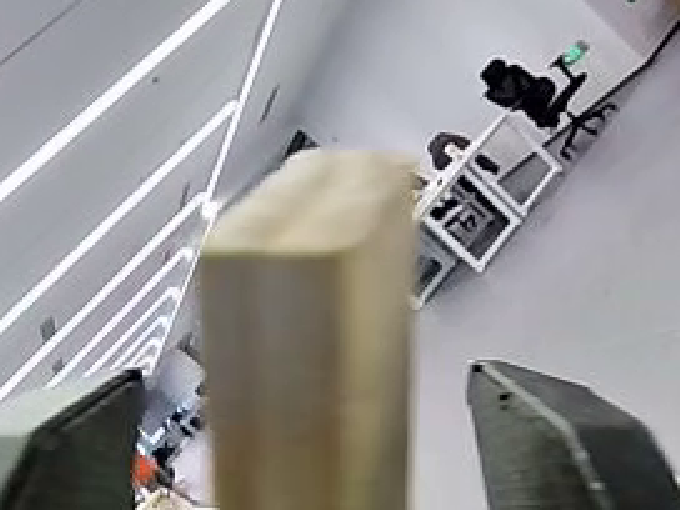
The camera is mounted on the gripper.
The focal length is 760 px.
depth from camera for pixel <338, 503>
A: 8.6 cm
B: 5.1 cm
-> A: 8.6 cm
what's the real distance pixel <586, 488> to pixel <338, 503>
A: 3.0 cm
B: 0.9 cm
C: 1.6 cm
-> A: 3.0 cm
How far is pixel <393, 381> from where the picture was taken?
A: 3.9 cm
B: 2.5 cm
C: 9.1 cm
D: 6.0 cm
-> C: 9.1 cm
